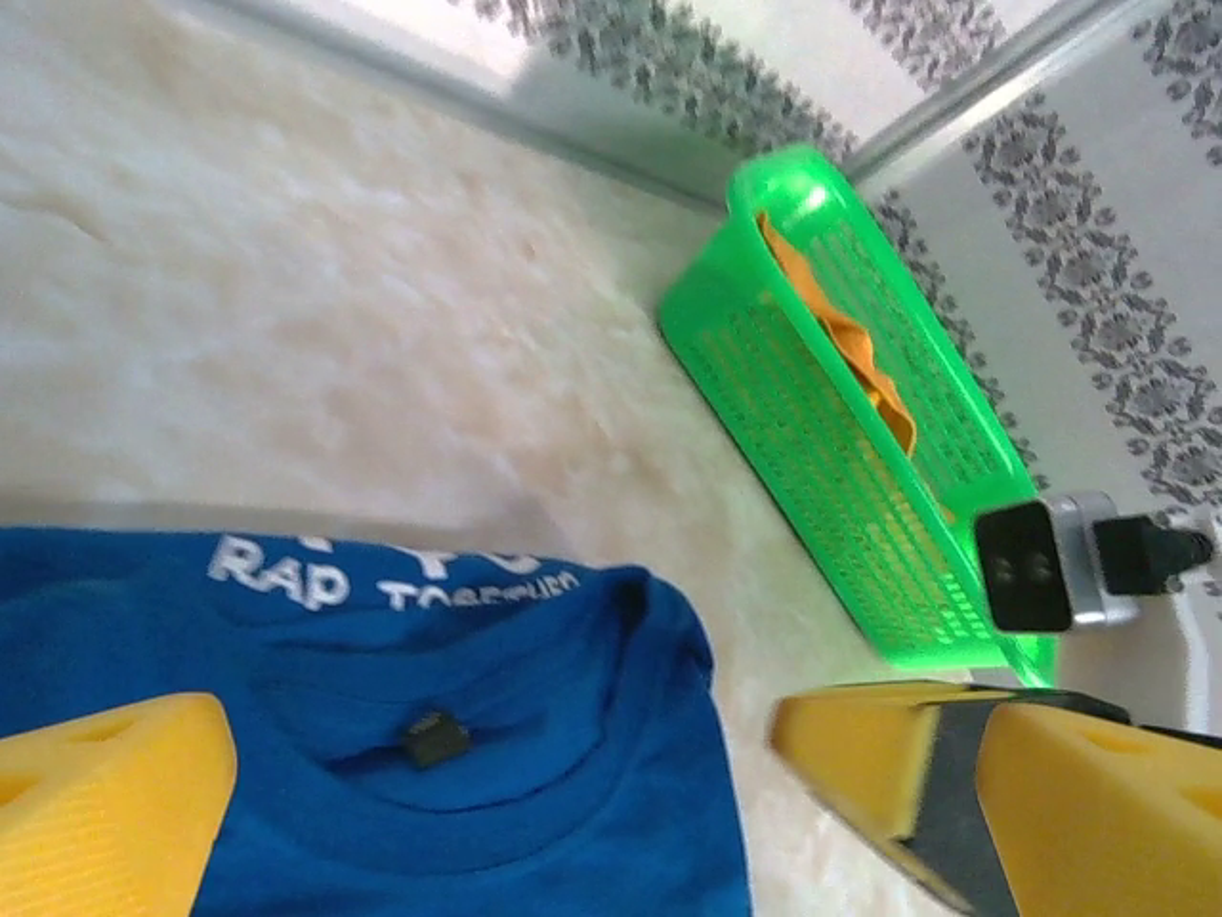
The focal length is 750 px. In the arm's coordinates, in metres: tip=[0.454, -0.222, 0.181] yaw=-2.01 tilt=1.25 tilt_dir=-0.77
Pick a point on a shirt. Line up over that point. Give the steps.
Shirt: pixel (650, 803)
Where the gripper would land: (149, 883)
Gap right in the picture ≈ 0.138 m
Gap up in the picture ≈ 0.035 m
Picture right, in the arm's axes = (cos(yaw), sin(yaw)) = (cos(-2.01), sin(-2.01)) = (-0.425, -0.905)
Picture up, in the arm's axes = (-sin(yaw), cos(yaw)) = (0.905, -0.425)
Move = gap right · picture right + gap up · picture up = 0.138 · (-0.425, -0.905) + 0.035 · (0.905, -0.425) = (-0.027, -0.140) m
Goal = tip + move = (0.454, -0.222) + (-0.027, -0.140) = (0.427, -0.362) m
Distance to move = √((-0.027)² + (-0.140)²) = 0.143 m
Lined up before the move (within 0.02 m)? 0.143 ≥ 0.02, so no
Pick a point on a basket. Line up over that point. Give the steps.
Basket: pixel (821, 440)
Where the gripper would land: (149, 883)
Gap right in the picture ≈ 0.265 m
Gap up in the picture ≈ 0.253 m
Picture right, in the arm's axes = (cos(yaw), sin(yaw)) = (cos(-2.01), sin(-2.01)) = (-0.425, -0.905)
Picture up, in the arm's axes = (-sin(yaw), cos(yaw)) = (0.905, -0.425)
Move = gap right · picture right + gap up · picture up = 0.265 · (-0.425, -0.905) + 0.253 · (0.905, -0.425) = (0.116, -0.347) m
Goal = tip + move = (0.454, -0.222) + (0.116, -0.347) = (0.570, -0.569) m
Distance to move = √(0.116² + (-0.347)²) = 0.366 m
Lined up before the move (within 0.02 m)? 0.366 ≥ 0.02, so no
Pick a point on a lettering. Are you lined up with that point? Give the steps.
Lettering: pixel (382, 574)
Where the gripper would land: (149, 883)
Gap right in the picture ≈ 0.031 m
Gap up in the picture ≈ 0.089 m
Picture right, in the arm's axes = (cos(yaw), sin(yaw)) = (cos(-2.01), sin(-2.01)) = (-0.425, -0.905)
Picture up, in the arm's axes = (-sin(yaw), cos(yaw)) = (0.905, -0.425)
Move = gap right · picture right + gap up · picture up = 0.031 · (-0.425, -0.905) + 0.089 · (0.905, -0.425) = (0.067, -0.066) m
Goal = tip + move = (0.454, -0.222) + (0.067, -0.066) = (0.521, -0.288) m
Distance to move = √(0.067² + (-0.066)²) = 0.094 m
Lined up (within 0.02 m)? 0.094 ≥ 0.02, so no
